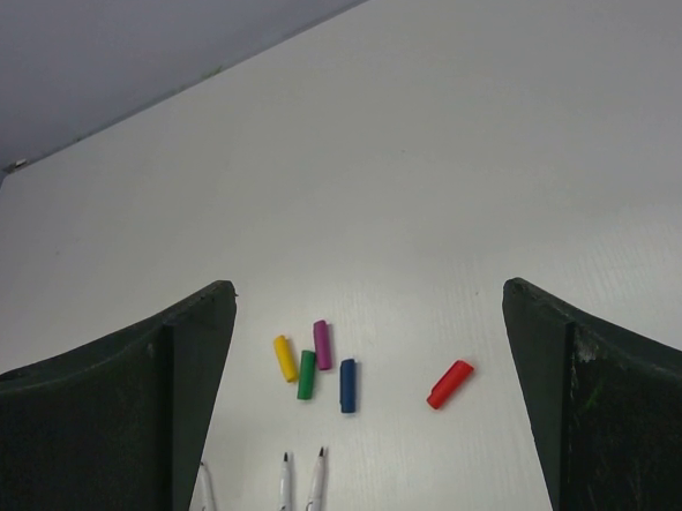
[request] In pixel coordinates, is x of the red cap @ 459,372 minus x of the green cap @ 306,384 negative or positive?
[reply] positive
[request] In a 180-degree rotated copy of this photo, is the gripper to the right of the yellow cap @ 287,363?
[reply] no
[request] Along the image's horizontal, which way should someone push the red cap @ 459,372 to move it toward the yellow cap @ 287,363, right or left?
[reply] left
